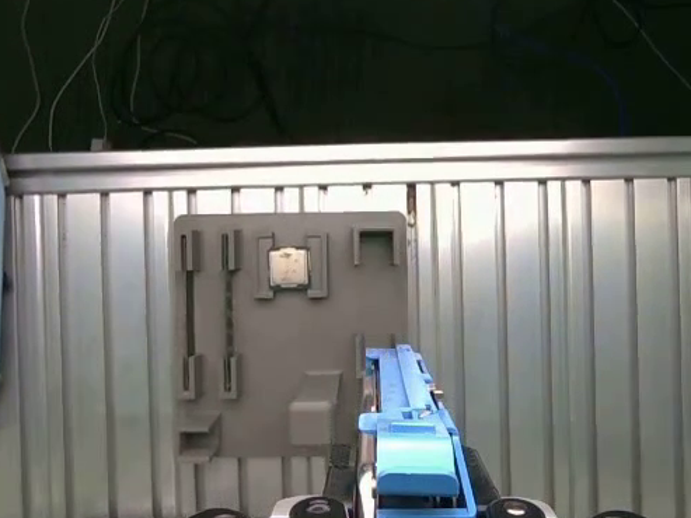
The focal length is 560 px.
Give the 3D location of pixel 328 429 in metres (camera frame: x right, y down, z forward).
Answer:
(-0.011, 0.110, 0.358)

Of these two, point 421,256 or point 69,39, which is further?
point 69,39

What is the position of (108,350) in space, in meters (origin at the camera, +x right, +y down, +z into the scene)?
(-0.216, 0.084, 0.512)

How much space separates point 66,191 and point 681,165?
564 millimetres

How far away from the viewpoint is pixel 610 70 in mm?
1323

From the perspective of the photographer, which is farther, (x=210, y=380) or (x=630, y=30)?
(x=630, y=30)

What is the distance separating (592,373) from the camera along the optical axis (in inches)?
19.62

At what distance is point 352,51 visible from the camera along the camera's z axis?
1.334m

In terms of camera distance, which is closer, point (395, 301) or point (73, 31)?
point (395, 301)

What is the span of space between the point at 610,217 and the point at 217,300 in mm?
363

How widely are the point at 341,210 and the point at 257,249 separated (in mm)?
83

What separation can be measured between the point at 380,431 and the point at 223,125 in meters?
1.303

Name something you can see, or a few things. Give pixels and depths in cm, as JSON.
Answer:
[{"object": "fixture plate", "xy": [289, 333], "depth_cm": 49.6}, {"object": "small square chip", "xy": [289, 269], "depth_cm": 48.6}, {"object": "ribbed table", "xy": [618, 333], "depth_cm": 49.8}, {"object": "disk", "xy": [401, 389], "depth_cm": 17.4}]

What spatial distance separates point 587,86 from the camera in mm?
1326

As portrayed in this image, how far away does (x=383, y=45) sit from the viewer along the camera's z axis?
1332 mm

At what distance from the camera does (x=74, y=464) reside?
513 millimetres

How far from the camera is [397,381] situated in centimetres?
18.7

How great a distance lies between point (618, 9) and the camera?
1.317m
